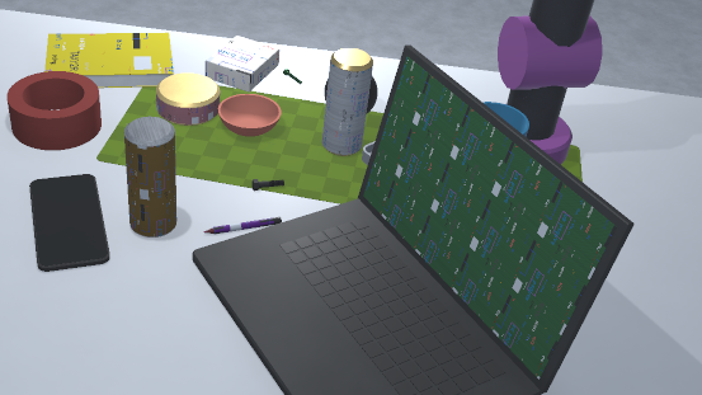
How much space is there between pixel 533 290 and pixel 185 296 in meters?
0.359

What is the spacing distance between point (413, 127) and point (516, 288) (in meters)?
0.215

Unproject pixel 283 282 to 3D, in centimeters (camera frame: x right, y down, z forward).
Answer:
(-7.2, 9.1, 96.3)

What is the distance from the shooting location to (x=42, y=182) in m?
1.058

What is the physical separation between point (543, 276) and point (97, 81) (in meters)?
0.696

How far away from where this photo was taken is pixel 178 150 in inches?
45.26

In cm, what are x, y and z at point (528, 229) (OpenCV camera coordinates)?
(17.0, 3.0, 86.9)

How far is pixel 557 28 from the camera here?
1090mm

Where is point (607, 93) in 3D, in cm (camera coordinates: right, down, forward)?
(38.8, -15.8, 137.9)

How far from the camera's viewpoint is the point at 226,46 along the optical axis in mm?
1314

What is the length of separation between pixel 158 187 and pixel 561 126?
0.561 metres

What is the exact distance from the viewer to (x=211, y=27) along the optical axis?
2.850m

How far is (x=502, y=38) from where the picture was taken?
1.164 meters

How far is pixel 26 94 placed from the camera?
3.753 feet

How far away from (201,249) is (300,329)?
158 mm

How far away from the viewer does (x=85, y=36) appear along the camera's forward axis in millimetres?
1311

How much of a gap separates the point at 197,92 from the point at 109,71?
0.461 feet

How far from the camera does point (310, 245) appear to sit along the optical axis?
1013 millimetres
